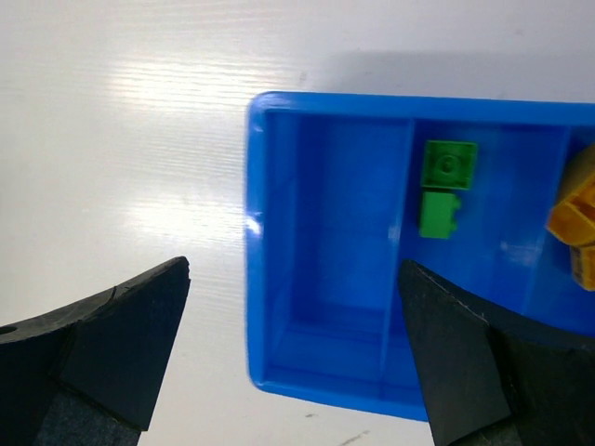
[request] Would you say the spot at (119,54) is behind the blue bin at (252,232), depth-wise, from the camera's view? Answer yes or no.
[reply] Yes.
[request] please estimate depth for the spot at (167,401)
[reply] The depth is 15.2 inches.
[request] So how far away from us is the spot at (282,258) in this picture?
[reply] Somewhere near 10.9 inches.
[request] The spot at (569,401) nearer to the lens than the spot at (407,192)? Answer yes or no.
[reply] Yes.
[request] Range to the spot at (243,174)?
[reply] Around 11.9 inches.
